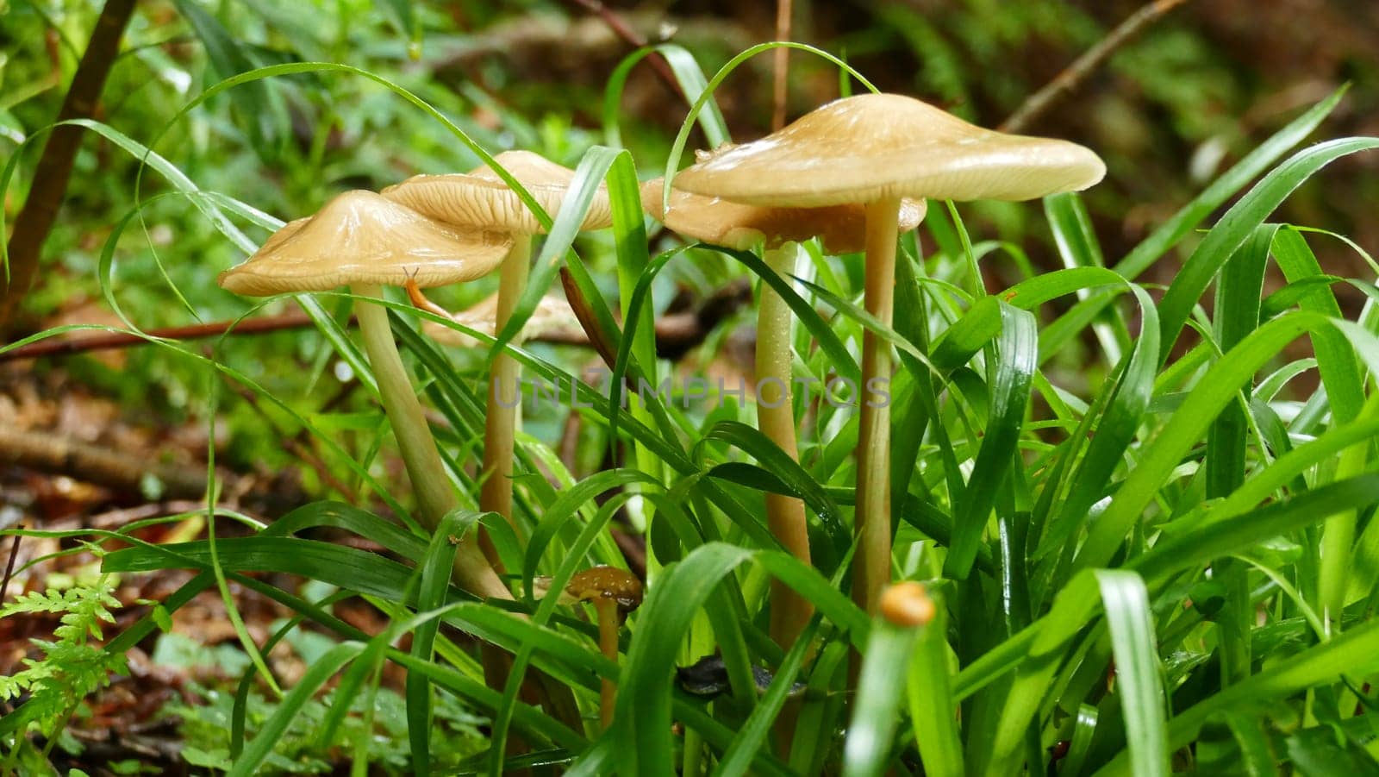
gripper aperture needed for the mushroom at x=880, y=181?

approximately 6.5 cm

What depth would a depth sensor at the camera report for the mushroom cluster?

approximately 26.0 cm

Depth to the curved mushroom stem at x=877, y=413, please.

approximately 24.0 cm

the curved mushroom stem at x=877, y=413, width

approximately 0.5 cm

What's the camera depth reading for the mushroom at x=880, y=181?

approximately 21.0 cm

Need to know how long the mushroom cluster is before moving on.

approximately 15.5 cm

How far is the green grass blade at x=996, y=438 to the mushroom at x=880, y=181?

approximately 4.5 cm

